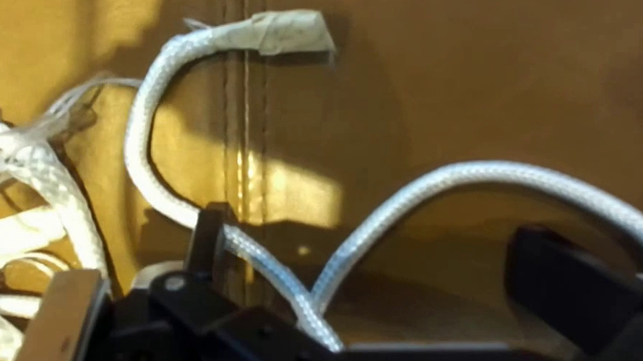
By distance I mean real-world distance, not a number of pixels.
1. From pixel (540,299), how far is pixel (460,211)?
3.1 centimetres.
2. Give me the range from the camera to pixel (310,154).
15.2 centimetres.
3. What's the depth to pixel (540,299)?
14.9 centimetres.
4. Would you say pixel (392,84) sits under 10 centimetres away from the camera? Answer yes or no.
No.
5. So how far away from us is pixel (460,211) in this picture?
15.2 centimetres.
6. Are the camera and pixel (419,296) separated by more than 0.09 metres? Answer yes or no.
Yes.
